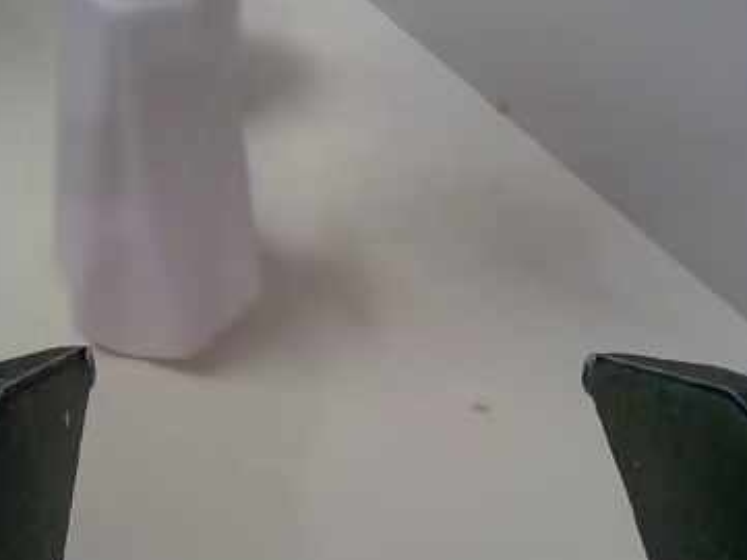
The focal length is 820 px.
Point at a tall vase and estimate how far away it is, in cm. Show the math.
Position in the image: (154, 215)
Opposite edges: (59, 153), (243, 140)
Size in pixels = sqrt((243 - 59)^2 + (153 - 140)^2) = 184 px
Physical size: about 5.9 cm
Distance = focal length * physical size / size in pixels = 820 * 5.9 / 184 = 26.3 cm
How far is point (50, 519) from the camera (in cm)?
8.8
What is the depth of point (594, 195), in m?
0.414
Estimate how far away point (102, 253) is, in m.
0.276
